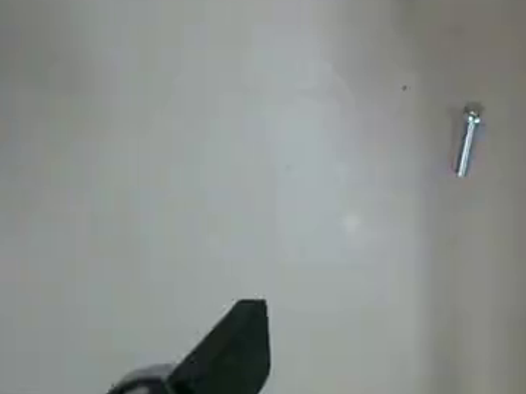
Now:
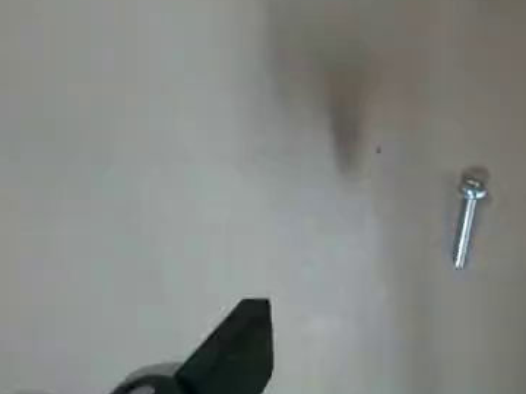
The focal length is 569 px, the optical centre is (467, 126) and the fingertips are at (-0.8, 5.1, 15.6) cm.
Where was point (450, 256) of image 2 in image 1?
[453, 169]
